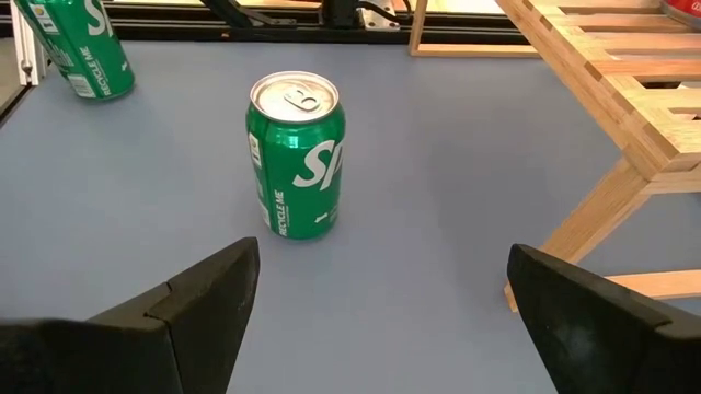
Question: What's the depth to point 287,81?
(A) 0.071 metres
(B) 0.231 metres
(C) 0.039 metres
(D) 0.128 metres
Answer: B

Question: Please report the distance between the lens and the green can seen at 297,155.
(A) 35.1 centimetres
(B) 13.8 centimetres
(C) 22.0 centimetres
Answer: C

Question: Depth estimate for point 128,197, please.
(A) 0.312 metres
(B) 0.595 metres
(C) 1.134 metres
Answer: A

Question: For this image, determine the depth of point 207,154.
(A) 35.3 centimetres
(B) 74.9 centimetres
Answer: A

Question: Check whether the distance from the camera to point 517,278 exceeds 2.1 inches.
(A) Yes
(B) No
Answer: A

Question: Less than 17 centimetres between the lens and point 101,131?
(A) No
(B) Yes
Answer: A

